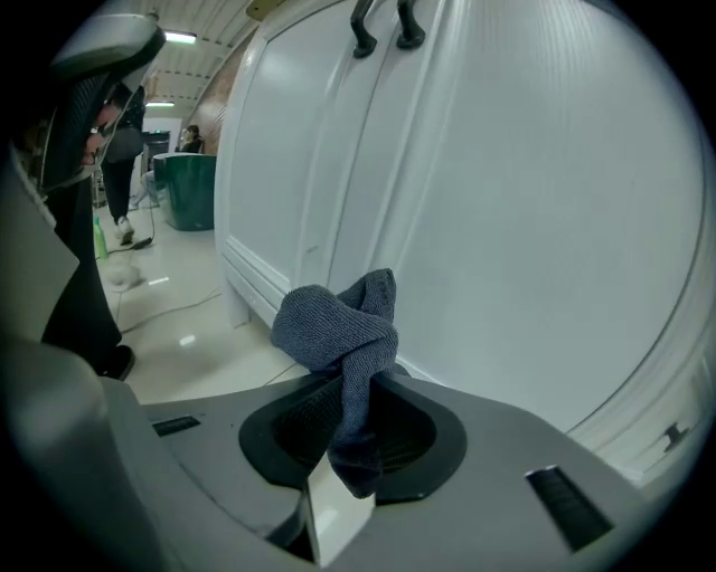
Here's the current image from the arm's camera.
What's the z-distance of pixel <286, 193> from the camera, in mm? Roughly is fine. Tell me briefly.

Its depth is about 146mm.

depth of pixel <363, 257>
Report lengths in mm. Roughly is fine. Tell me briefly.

119mm from the camera.

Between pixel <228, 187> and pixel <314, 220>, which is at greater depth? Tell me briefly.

Pixel <228, 187> is further.

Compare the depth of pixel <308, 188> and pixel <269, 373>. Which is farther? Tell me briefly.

Pixel <269, 373>.

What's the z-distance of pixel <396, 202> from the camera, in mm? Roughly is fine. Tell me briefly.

About 93mm.

